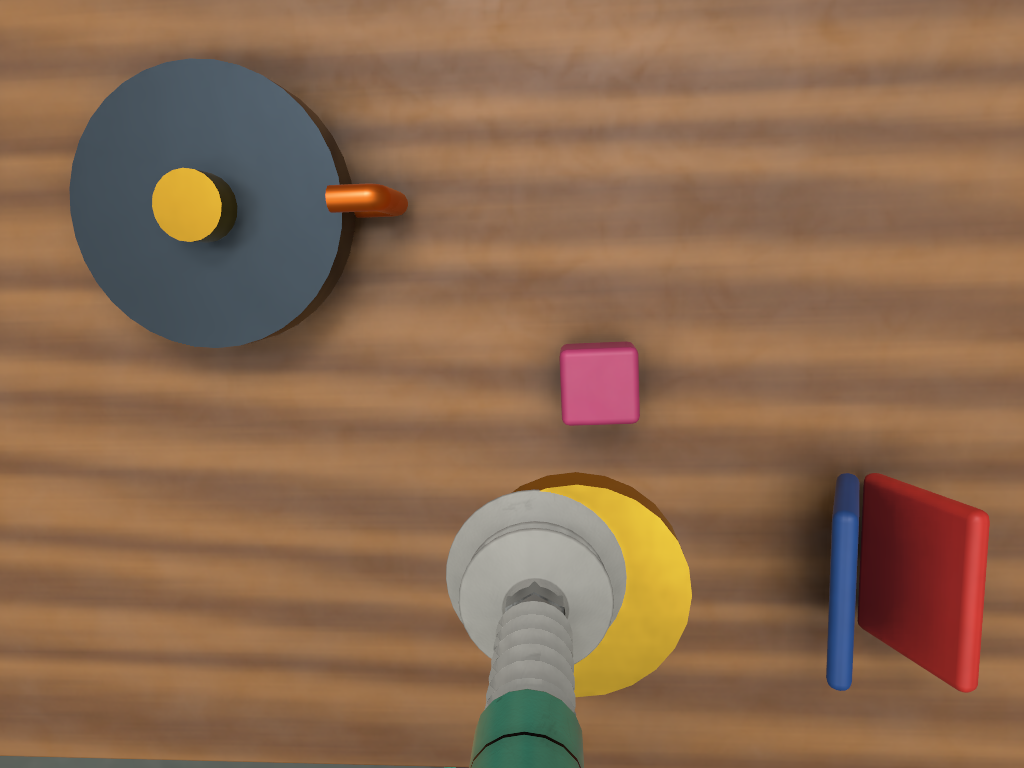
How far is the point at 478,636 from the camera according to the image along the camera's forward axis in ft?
0.568

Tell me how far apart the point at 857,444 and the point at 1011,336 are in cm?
11.8

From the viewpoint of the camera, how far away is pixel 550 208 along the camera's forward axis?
1.639 ft

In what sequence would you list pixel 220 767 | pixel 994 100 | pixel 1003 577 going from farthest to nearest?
pixel 220 767
pixel 1003 577
pixel 994 100

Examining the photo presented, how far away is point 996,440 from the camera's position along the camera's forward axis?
50.1 centimetres

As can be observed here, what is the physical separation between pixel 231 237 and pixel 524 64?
21.9 centimetres

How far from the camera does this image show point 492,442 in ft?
1.735

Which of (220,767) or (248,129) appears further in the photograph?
(220,767)

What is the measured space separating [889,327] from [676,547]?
38.4 cm

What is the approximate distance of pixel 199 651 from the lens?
0.574 metres

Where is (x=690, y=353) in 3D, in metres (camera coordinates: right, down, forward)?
(0.121, -0.021, 0.508)

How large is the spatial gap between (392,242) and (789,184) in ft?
0.866

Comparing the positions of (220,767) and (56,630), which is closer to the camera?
(56,630)

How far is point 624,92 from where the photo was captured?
48.4 cm

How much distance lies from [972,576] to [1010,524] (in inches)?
4.76

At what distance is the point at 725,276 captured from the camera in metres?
0.498

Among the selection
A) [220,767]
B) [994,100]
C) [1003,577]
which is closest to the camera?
[994,100]

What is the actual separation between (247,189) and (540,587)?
0.392 m

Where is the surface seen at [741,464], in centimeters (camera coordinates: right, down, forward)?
(15.8, 5.5, 51.7)

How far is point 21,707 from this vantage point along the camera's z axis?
595 millimetres

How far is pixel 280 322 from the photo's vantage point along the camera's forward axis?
0.487m

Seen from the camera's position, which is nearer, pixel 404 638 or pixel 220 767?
pixel 404 638

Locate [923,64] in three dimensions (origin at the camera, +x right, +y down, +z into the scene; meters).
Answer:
(0.256, -0.199, 0.467)
